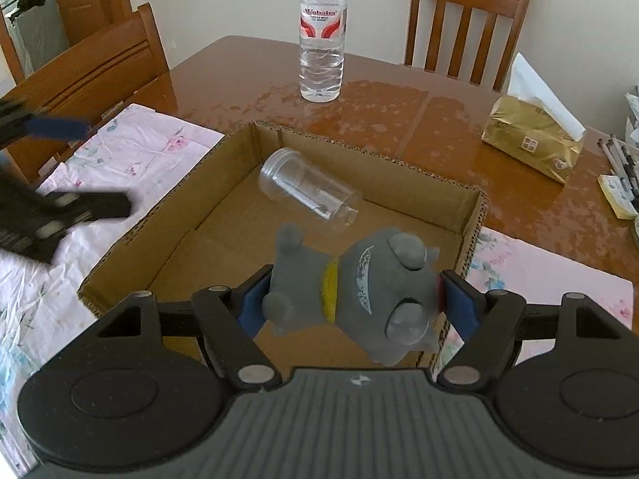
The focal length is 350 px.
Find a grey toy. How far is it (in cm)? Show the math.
Pixel: (380, 293)
Opposite edges: (270, 289), (438, 300)
Size in pixels = √((438 - 270)² + (300 - 289)²) = 168 px
True size ≈ 5.7 cm
Depth = focal length × true size / size in pixels = 350 × 5.7 / 168 = 11.9 cm
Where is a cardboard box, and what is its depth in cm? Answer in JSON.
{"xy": [211, 231], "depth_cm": 32.0}
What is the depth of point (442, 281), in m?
0.120
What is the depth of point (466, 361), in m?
0.061
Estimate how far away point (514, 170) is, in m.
0.420
